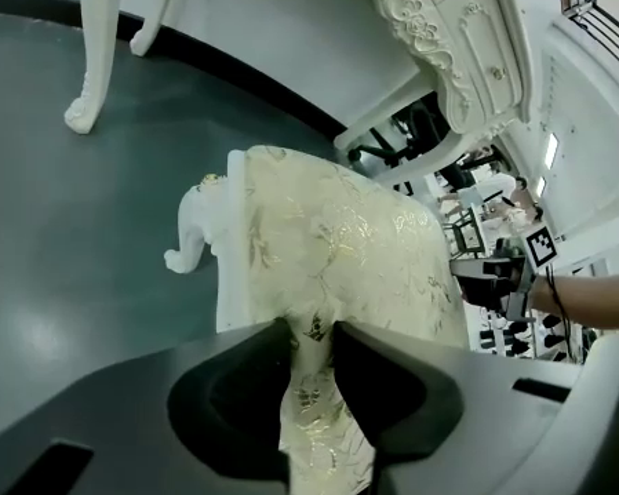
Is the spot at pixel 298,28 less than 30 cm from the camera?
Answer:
No
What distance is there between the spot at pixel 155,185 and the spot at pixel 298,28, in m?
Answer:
Looks like 0.69 m.
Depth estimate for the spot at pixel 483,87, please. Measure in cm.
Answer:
Depth: 32 cm.
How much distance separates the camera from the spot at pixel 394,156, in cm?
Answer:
It's 124 cm away.
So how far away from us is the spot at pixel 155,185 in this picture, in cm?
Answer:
Approximately 43 cm.
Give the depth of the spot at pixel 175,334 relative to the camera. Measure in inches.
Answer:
I'd say 15 in.
